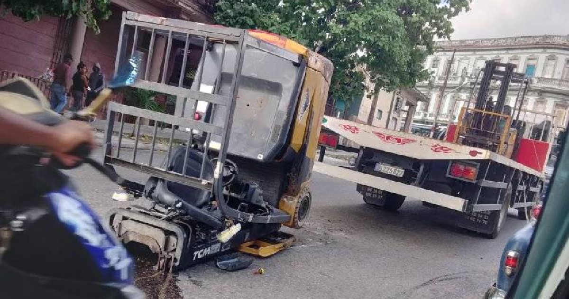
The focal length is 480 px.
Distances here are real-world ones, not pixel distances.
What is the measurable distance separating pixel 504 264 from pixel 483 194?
442 cm

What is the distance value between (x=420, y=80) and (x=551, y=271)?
16139 mm

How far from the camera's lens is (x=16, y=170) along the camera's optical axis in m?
1.42

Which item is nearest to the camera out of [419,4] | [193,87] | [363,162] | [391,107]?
[193,87]

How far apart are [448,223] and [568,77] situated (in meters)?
5.78

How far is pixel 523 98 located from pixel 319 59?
274 inches

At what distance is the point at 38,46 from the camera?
12266 millimetres

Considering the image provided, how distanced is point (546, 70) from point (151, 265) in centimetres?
1129

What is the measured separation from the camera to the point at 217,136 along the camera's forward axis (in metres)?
5.12

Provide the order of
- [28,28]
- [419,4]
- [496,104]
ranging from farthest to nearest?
[419,4], [28,28], [496,104]

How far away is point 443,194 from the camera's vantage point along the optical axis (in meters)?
6.78

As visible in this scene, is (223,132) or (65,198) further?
(223,132)

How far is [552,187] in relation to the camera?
134cm

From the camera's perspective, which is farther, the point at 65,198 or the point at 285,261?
the point at 285,261

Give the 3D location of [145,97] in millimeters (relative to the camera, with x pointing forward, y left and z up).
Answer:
(9867, 2850, 1067)

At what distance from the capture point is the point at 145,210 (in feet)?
13.8

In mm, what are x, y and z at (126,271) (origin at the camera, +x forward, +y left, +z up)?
(1642, 541, -417)

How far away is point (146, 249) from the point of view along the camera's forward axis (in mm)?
4316

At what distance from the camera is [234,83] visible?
365 cm

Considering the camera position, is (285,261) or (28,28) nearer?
(285,261)

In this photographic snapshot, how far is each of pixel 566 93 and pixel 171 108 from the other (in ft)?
28.9

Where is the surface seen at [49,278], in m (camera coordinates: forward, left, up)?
(1.43, 0.70, -0.38)

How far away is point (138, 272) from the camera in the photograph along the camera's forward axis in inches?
153
